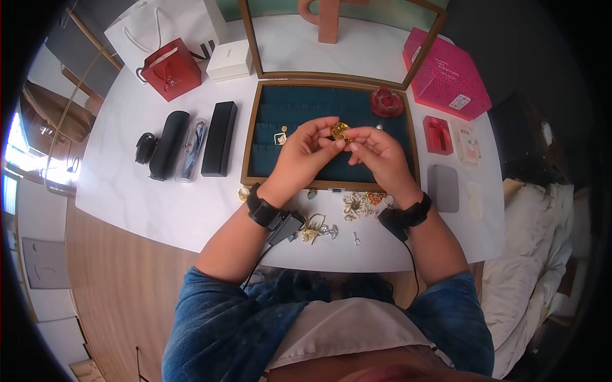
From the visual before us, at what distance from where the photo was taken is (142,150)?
0.359m

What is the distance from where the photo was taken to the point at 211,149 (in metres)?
0.363

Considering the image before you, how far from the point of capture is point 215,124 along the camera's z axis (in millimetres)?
375

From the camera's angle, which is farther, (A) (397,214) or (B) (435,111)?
(B) (435,111)

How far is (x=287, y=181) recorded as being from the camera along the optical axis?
0.285 meters

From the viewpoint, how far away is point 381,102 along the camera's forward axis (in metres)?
0.373

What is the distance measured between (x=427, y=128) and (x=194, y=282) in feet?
1.865

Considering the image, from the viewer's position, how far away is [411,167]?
36.2 centimetres

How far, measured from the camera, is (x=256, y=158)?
0.369m

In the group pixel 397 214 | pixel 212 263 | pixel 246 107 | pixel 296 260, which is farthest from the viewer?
pixel 246 107

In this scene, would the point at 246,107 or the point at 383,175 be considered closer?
the point at 383,175

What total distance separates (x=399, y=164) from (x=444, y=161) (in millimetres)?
214

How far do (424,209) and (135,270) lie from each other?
194.2 centimetres

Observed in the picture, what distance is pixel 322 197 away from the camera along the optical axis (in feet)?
1.224

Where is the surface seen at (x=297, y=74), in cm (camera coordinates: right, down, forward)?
(-1.7, -26.6, 39.1)

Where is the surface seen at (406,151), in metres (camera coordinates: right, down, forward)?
(0.216, -0.083, 0.372)

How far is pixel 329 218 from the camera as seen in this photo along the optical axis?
1.204 feet

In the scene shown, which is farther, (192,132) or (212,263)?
(192,132)

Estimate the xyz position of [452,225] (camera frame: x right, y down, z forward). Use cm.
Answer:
(35.9, 8.5, 37.1)

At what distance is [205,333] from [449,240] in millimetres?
413

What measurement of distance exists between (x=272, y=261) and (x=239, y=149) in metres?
0.240

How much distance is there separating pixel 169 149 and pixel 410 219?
1.710ft

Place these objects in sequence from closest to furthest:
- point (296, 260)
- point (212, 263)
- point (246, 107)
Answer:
point (212, 263) < point (296, 260) < point (246, 107)
